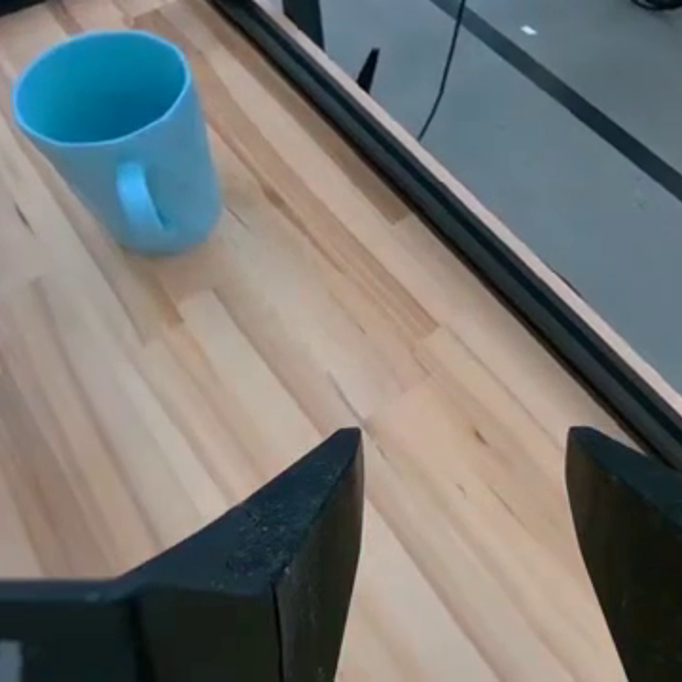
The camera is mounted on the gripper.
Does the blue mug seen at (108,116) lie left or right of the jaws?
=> Going by the photo, left.
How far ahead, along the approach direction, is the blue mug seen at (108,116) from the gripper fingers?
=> Close to 28.9 centimetres.
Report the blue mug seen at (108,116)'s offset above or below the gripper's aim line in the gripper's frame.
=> Shift 5.5 centimetres up.
